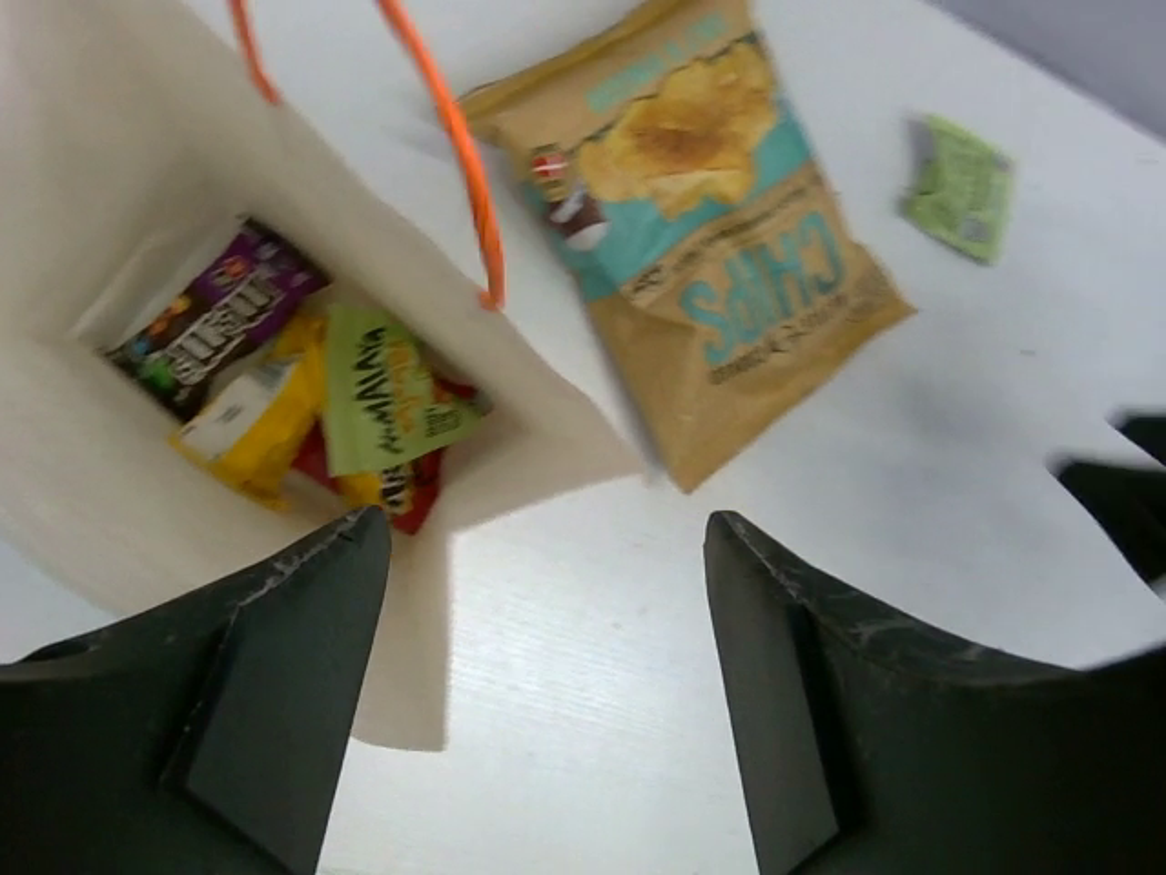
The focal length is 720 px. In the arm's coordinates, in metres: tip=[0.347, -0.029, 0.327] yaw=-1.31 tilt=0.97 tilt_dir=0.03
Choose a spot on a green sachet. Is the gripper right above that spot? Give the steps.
Green sachet: at (392, 389)
Spot straight below the gripper: (409, 496)
Offset right in the picture ≈ -0.011 m
Offset up in the picture ≈ 0.058 m
Picture right, in the arm's axes = (cos(yaw), sin(yaw)) = (cos(-1.31), sin(-1.31)) = (0.258, -0.966)
Picture up, in the arm's axes = (-sin(yaw), cos(yaw)) = (0.966, 0.258)
Move = offset right · picture right + offset up · picture up = -0.011 · (0.258, -0.966) + 0.058 · (0.966, 0.258) = (0.053, 0.026) m
Goal = tip + move = (0.347, -0.029) + (0.053, 0.026) = (0.400, -0.003) m
Distance to move = √(0.053² + 0.026²) = 0.059 m
Lined up (within 0.02 m)? 0.059 ≥ 0.02, so no
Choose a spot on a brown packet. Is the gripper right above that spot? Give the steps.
Brown packet: at (215, 314)
Spot straight below the gripper: (409, 496)
Offset right in the picture ≈ -0.103 m
Offset up in the picture ≈ 0.097 m
Picture right, in the arm's axes = (cos(yaw), sin(yaw)) = (cos(-1.31), sin(-1.31)) = (0.258, -0.966)
Picture up, in the arm's axes = (-sin(yaw), cos(yaw)) = (0.966, 0.258)
Move = offset right · picture right + offset up · picture up = -0.103 · (0.258, -0.966) + 0.097 · (0.966, 0.258) = (0.067, 0.125) m
Goal = tip + move = (0.347, -0.029) + (0.067, 0.125) = (0.414, 0.096) m
Distance to move = √(0.067² + 0.125²) = 0.142 m
Lined up (within 0.02 m)? 0.142 ≥ 0.02, so no
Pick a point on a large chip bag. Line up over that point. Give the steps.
Large chip bag: at (709, 237)
Spot straight below the gripper: (409, 496)
Offset right in the picture ≈ 0.167 m
Offset up in the picture ≈ 0.152 m
Picture right, in the arm's axes = (cos(yaw), sin(yaw)) = (cos(-1.31), sin(-1.31)) = (0.258, -0.966)
Picture up, in the arm's axes = (-sin(yaw), cos(yaw)) = (0.966, 0.258)
Move = offset right · picture right + offset up · picture up = 0.167 · (0.258, -0.966) + 0.152 · (0.966, 0.258) = (0.190, -0.122) m
Goal = tip + move = (0.347, -0.029) + (0.190, -0.122) = (0.537, -0.151) m
Distance to move = √(0.190² + (-0.122)²) = 0.226 m
Lined up before the move (within 0.02 m)? 0.226 ≥ 0.02, so no
